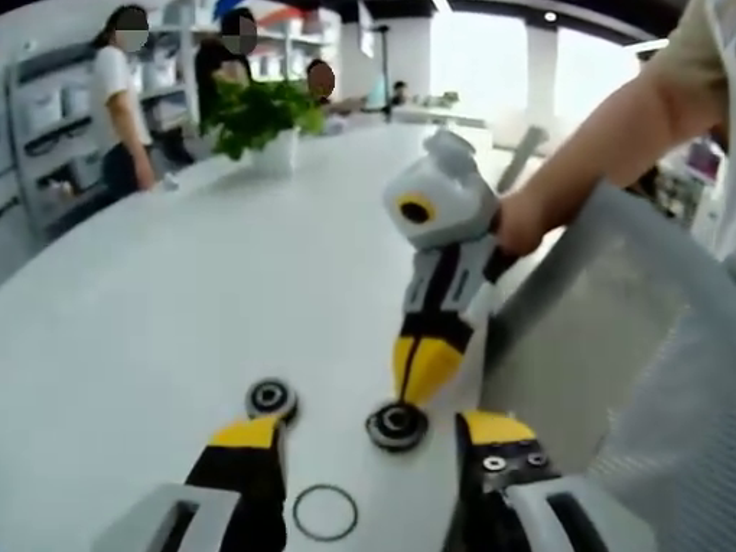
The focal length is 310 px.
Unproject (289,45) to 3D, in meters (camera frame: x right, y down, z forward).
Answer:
(-0.856, -2.534, 2.587)

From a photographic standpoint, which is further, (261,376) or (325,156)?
(325,156)

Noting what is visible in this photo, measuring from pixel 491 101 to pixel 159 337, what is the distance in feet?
16.558

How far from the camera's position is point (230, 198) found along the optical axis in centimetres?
68.5

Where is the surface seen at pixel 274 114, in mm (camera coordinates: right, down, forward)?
(-238, -415, 684)

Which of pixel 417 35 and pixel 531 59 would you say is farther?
pixel 417 35

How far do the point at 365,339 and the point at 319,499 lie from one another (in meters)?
0.163

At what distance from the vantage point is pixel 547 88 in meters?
3.481

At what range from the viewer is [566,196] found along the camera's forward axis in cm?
23.0

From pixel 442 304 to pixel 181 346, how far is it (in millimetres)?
278

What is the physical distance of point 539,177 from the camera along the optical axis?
243 mm

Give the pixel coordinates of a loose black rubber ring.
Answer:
[323,510]

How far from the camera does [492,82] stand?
3.760 metres

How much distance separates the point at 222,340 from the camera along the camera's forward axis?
29.9 centimetres

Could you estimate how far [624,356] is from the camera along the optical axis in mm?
158

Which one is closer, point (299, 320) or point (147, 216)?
point (299, 320)

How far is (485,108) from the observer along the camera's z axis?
4014 millimetres

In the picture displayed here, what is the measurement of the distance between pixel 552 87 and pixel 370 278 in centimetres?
509.2
